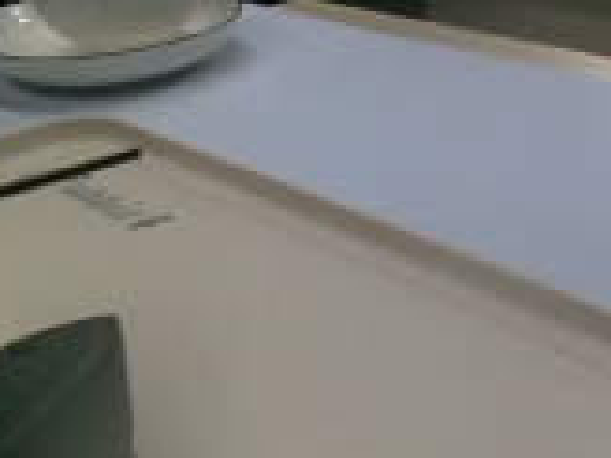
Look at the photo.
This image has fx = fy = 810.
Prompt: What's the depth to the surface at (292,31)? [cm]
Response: 61.3 centimeters

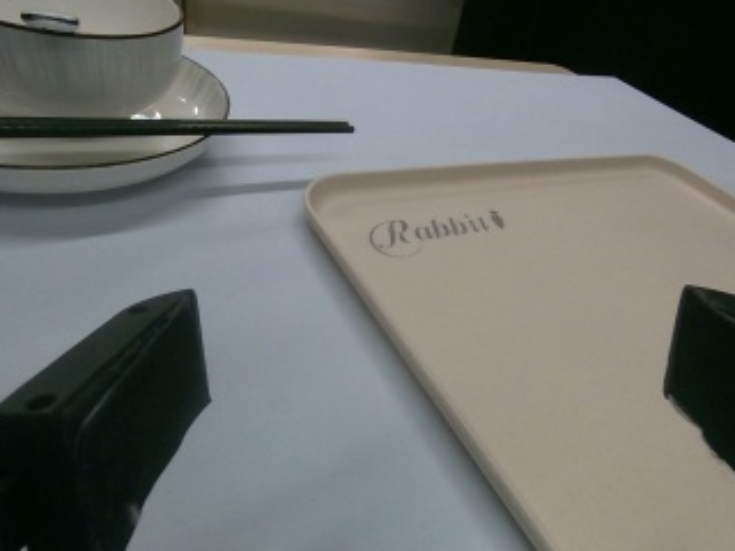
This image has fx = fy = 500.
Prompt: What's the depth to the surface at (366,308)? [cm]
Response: 23.0 centimeters

